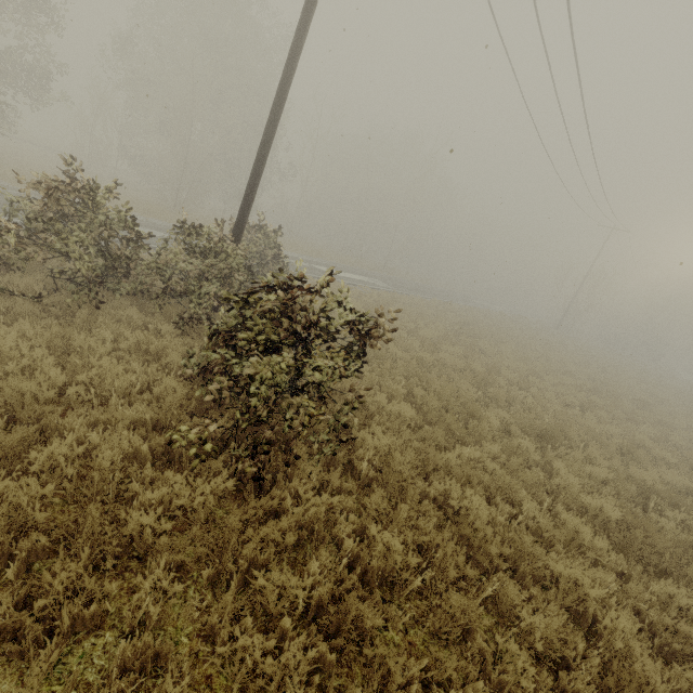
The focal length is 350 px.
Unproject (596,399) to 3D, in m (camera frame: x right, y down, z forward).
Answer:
(10.21, 2.15, 14.18)

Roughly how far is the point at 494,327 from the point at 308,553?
23160 mm

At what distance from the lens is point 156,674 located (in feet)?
9.07

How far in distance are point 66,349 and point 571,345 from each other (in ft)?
113

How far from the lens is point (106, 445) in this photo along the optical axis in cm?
420

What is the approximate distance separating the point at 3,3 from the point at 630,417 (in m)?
33.6

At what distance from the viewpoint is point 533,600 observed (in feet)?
13.2

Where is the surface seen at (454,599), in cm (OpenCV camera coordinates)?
(112, 263, 360)

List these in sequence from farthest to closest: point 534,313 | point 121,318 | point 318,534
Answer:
point 534,313, point 121,318, point 318,534

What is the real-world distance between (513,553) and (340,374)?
11.8 feet

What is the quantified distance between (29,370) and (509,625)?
725 cm

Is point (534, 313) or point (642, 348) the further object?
point (534, 313)

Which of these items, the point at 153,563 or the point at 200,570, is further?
the point at 200,570

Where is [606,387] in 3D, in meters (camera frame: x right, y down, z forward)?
(13.13, 2.05, 17.47)

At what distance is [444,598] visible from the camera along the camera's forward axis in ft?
11.7

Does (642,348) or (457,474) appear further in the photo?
(642,348)

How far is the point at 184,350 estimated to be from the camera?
282 inches

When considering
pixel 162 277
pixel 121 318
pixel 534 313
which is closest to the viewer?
pixel 121 318

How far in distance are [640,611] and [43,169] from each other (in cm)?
3433

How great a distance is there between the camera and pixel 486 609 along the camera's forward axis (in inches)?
169

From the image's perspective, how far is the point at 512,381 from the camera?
517 inches

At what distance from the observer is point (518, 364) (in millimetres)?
15844

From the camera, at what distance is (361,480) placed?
5574 millimetres
